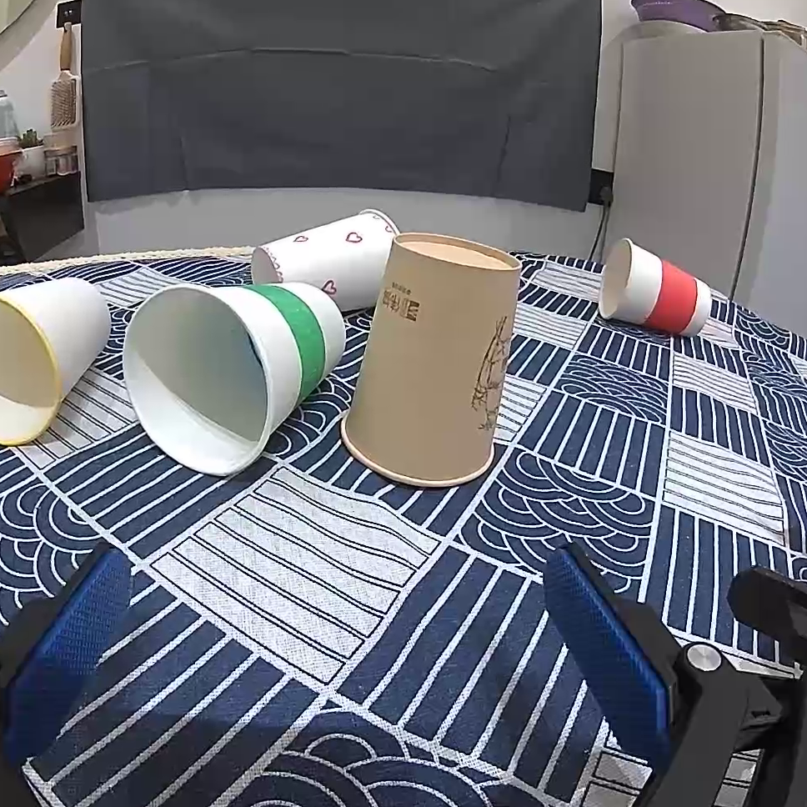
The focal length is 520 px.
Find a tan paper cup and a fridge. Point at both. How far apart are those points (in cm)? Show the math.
Tan paper cup: pixel (421, 419), depth ≈ 18.8 cm
Fridge: pixel (727, 201), depth ≈ 67.8 cm
Gap in the image plane ≈ 77.9 cm
Depth gap = 67.8 - 18.8 = 49.0 cm
Straight-line distance = √(gap in the image plane² + depth gap²) = √(77.9² + 49.0²) = 92.0 cm
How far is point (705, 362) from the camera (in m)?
0.336
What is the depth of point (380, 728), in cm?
11.2
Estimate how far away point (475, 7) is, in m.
0.816
